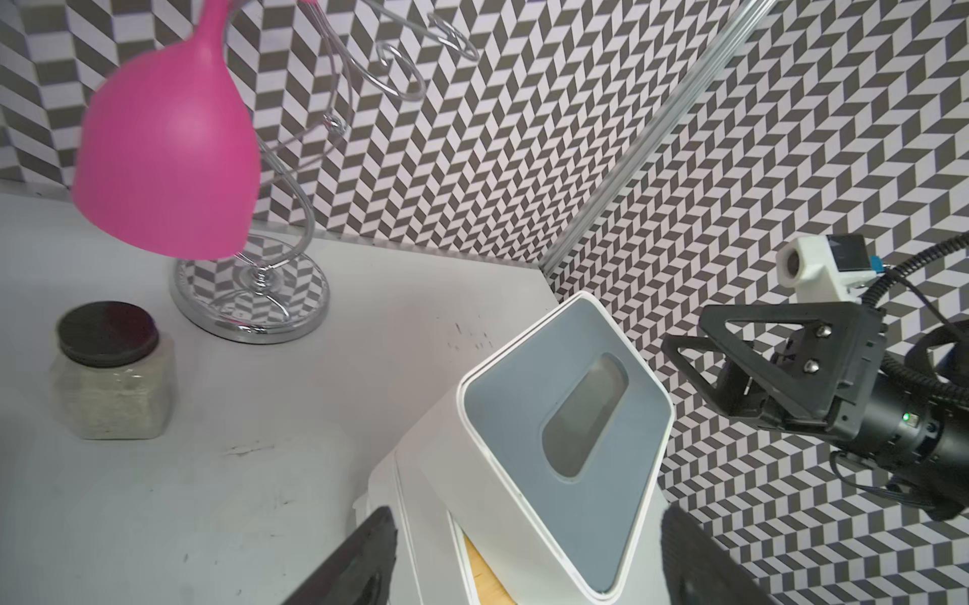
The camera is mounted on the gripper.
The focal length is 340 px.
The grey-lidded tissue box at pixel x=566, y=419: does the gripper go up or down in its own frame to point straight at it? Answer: down
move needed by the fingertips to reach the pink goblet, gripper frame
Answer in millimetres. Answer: left 191 mm, then up 79 mm, then forward 146 mm
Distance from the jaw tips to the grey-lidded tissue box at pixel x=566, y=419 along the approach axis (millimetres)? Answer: about 105 mm
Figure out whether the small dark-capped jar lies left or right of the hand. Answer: left
